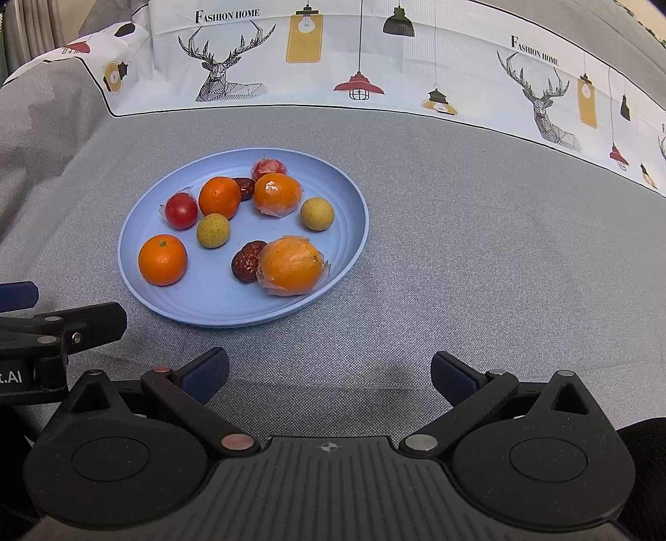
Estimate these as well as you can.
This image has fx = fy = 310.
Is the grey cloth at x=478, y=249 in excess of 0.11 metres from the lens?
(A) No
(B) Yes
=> B
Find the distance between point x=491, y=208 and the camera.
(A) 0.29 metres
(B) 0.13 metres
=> A
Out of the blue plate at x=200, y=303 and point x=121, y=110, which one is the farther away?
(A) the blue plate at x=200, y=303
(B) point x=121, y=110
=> B
